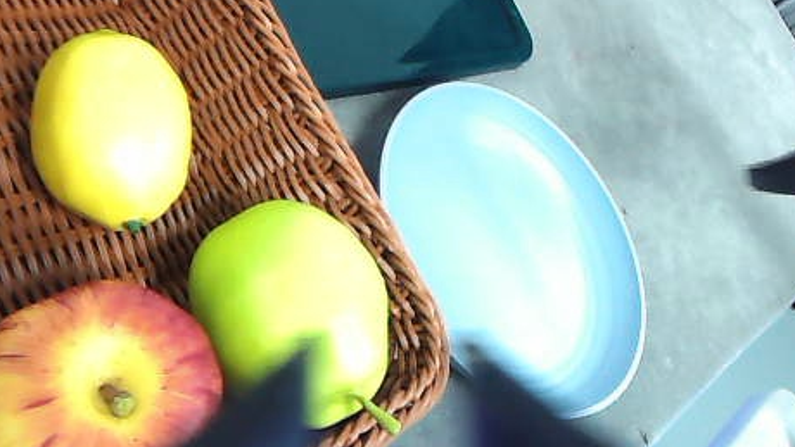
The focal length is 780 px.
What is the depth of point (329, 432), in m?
0.095
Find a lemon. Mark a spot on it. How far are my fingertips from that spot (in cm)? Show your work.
Where the fingertips would meet: at (389, 357), depth ≈ 13.3 cm
Lemon: at (113, 126), depth ≈ 27.6 cm
Forward = object depth - fingertip depth = 27.6 - 13.3 = 14.3 cm
Right of the fingertips ≈ -9.7 cm
Down from the fingertips ≈ -5.2 cm
Straight-line distance = √(forward² + right² + down²) = √(14.3² + (-9.7)² + (-5.2)²) = 18.0 cm
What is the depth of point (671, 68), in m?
0.707
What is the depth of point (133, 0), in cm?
36.3
